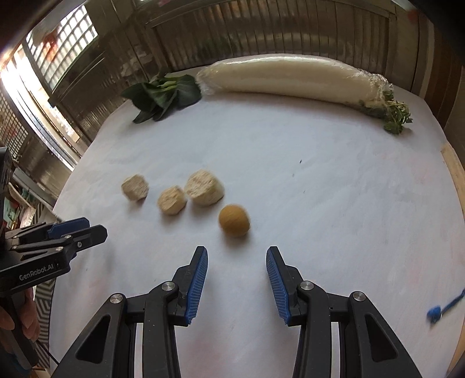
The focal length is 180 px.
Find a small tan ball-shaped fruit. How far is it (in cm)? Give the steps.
Position in the image: (233, 218)
Edge pixels: (228, 204), (239, 236)
Size in the image = √((239 − 228)² + (236 − 204)²) = 34 px
Actual size ≈ 2.6 cm
Distance from the camera = focal length × actual size / size in the image = 180 × 2.6 / 34 = 13.8 cm
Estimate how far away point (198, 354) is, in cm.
10.1
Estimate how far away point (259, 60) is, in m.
0.191
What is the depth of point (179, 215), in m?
0.166
